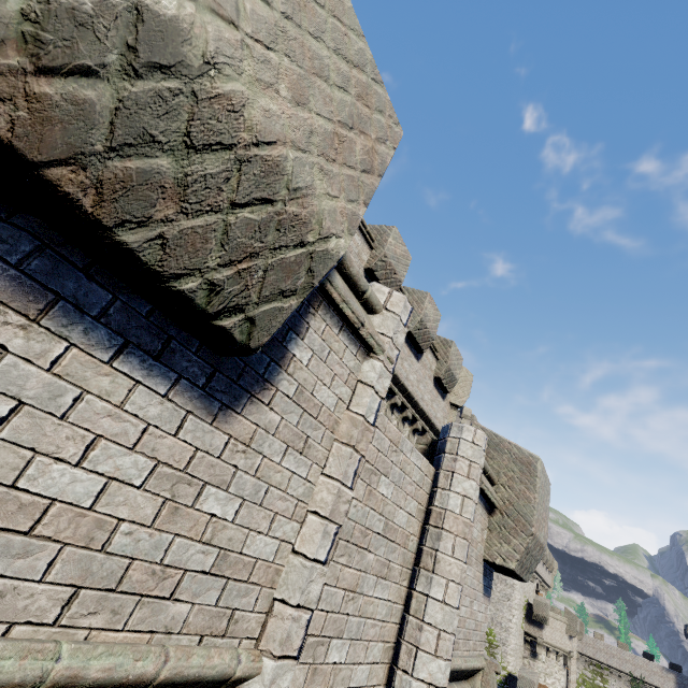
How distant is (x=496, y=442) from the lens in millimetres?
6293

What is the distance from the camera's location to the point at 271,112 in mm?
1367

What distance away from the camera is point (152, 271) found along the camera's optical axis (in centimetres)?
126

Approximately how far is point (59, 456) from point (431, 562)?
168 inches

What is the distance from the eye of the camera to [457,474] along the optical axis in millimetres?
4672

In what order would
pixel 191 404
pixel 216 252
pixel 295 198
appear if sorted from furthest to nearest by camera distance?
pixel 191 404, pixel 295 198, pixel 216 252

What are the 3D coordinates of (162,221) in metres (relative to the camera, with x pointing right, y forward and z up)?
(-0.64, 1.22, 0.43)

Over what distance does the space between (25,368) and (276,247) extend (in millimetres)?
999

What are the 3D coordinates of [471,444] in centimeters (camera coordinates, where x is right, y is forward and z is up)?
(181, 490, -143)

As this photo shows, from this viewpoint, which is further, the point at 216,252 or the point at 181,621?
the point at 181,621

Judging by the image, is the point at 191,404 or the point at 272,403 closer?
the point at 191,404

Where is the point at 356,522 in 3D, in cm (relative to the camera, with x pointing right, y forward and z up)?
(12, 342, -178)

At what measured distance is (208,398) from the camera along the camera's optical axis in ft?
5.59

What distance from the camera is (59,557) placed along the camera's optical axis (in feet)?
4.07

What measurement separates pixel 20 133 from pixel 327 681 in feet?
13.8

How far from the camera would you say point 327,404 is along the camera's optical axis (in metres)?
2.41

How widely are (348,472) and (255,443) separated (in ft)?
2.72

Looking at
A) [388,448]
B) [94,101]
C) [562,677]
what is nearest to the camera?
[94,101]

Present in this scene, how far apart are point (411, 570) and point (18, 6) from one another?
17.5 feet

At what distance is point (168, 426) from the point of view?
155 centimetres

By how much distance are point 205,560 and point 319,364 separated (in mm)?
1247

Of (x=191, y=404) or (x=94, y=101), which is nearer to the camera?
(x=94, y=101)

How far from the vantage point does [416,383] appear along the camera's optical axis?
12719 mm
